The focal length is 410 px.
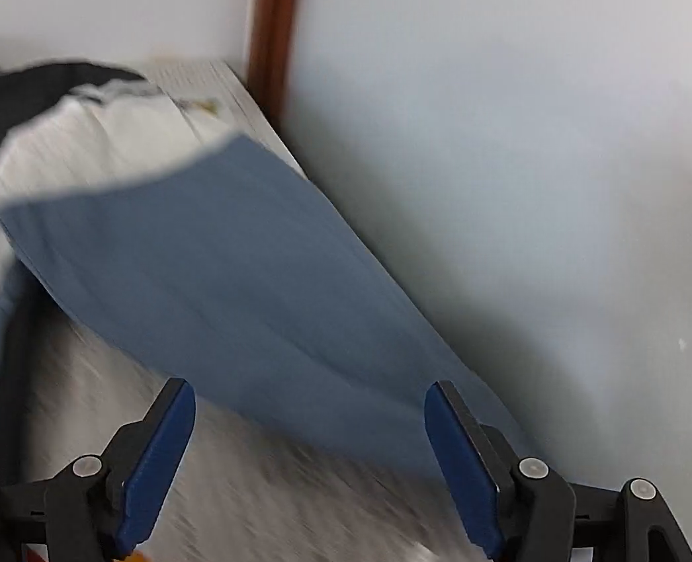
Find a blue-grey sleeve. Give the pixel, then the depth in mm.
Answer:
[223, 281], 216 mm

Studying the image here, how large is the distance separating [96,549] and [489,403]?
195mm

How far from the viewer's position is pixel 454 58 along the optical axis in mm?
263

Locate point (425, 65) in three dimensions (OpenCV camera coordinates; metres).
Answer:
(0.066, -0.170, 0.290)

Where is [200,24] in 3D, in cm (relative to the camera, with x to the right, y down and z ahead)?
(-19.9, -37.0, 47.7)

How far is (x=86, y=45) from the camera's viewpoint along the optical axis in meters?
0.414

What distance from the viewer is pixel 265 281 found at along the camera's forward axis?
228 mm

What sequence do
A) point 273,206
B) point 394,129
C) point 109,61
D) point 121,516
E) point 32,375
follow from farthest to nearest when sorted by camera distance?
point 109,61 > point 394,129 > point 273,206 > point 32,375 > point 121,516

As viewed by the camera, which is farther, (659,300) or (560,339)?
(560,339)

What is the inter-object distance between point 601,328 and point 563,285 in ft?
0.123

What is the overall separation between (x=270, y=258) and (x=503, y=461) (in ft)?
0.632

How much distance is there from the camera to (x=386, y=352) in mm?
212

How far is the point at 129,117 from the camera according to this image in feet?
0.952

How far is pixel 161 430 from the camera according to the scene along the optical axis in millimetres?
81

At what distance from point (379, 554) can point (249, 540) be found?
5.6cm

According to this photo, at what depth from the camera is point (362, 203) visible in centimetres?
41.5

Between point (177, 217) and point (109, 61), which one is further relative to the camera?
point (109, 61)

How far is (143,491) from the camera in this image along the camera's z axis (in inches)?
2.61
